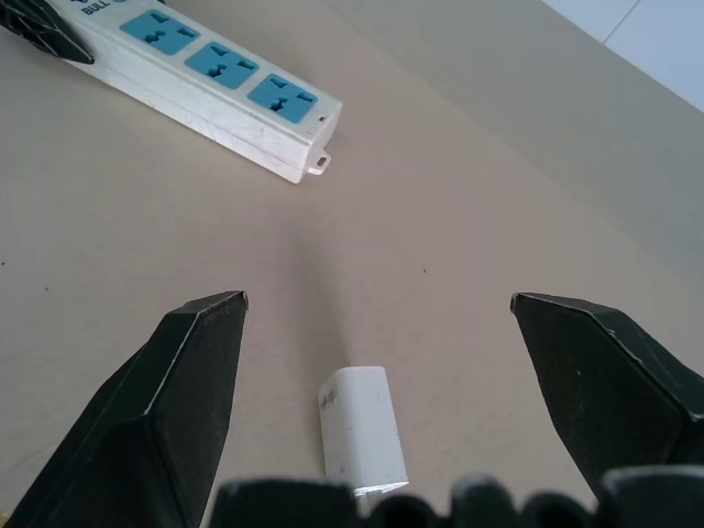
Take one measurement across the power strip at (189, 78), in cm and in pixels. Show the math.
True size ≈ 5.6 cm
Edges: (170, 116), (214, 33)
Size in pixels = √((214 − 170)² + (116 − 33)²) = 94 px
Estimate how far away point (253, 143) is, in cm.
25.9
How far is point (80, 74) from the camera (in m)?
0.257
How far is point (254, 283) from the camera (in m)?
0.229
